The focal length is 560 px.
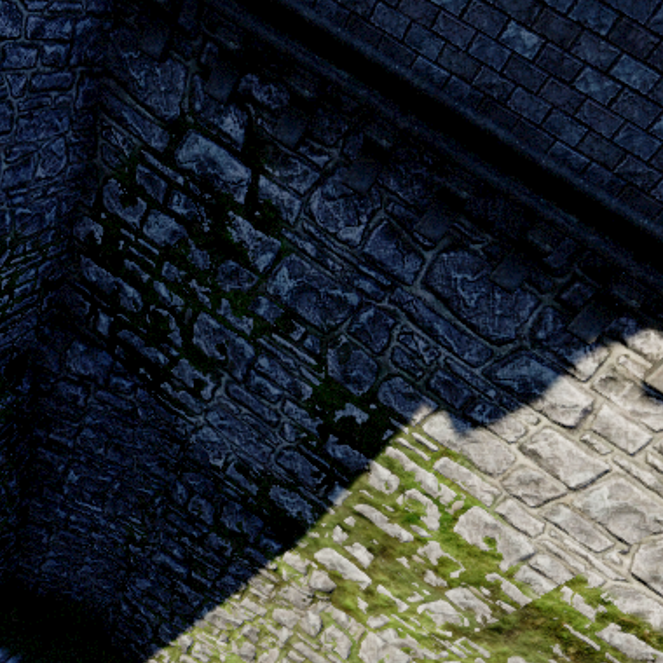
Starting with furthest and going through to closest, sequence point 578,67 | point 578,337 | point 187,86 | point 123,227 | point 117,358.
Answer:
point 117,358 → point 123,227 → point 187,86 → point 578,337 → point 578,67

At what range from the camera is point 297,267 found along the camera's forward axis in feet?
25.2

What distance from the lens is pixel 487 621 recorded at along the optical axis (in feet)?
29.9

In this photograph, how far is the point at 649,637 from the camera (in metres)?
8.15

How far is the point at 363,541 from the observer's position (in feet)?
30.7

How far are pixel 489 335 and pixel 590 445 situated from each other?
1876 mm

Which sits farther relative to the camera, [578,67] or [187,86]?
[187,86]

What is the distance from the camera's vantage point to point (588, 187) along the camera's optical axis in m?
5.70

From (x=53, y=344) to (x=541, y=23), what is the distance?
8.46 metres

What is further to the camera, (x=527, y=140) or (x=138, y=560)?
(x=138, y=560)

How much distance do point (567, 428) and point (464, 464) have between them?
1436 millimetres

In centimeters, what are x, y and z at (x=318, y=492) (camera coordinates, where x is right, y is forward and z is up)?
(-26, 926, -277)

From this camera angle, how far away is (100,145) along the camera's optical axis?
7.96 meters

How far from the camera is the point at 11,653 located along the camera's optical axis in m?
10.8

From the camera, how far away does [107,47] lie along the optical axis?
288 inches

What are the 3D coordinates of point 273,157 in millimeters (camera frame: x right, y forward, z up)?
(-778, 7184, 2100)

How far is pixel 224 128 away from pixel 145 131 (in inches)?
48.3

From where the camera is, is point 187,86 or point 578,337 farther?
point 187,86

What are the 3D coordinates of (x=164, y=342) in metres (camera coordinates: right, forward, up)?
(-2.82, 9.08, -0.21)

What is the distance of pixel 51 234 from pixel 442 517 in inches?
291

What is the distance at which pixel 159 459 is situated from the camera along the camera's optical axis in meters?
10.2

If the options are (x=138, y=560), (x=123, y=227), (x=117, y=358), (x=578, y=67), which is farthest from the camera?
(x=138, y=560)

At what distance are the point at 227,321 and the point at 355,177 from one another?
297 cm
